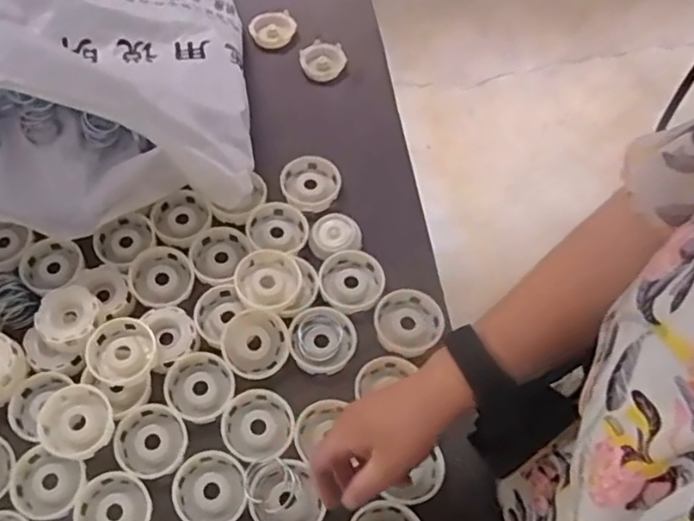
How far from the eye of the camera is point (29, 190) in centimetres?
62.8

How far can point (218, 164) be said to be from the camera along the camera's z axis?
572 mm

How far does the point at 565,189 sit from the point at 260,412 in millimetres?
1245

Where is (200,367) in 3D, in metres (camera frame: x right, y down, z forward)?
(-0.145, 0.105, 0.576)

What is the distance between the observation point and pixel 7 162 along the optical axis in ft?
2.106

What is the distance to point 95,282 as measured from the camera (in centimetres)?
59.6

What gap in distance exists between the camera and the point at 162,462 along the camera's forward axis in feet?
1.727

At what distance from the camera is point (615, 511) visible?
281 mm

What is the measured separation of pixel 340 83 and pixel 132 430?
1.552 ft

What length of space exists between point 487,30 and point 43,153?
1548mm

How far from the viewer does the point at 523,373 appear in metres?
0.419

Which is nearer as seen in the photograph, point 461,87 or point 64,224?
point 64,224

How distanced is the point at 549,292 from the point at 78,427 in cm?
40.6

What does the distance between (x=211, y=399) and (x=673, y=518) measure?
40.2 centimetres

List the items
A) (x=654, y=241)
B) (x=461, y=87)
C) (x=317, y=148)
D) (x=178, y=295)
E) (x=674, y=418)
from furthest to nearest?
(x=461, y=87), (x=317, y=148), (x=178, y=295), (x=654, y=241), (x=674, y=418)

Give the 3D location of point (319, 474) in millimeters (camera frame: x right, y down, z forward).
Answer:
(-22, 162, 447)

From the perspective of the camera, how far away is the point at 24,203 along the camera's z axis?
614 mm

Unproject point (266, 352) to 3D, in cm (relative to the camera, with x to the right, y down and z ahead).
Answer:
(-7.9, 8.9, 57.4)

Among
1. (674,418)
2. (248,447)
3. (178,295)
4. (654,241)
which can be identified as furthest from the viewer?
(178,295)

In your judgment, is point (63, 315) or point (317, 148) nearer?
point (63, 315)

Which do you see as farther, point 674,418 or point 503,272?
point 503,272

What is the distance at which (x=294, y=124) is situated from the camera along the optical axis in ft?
2.373

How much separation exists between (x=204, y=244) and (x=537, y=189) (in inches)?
45.21
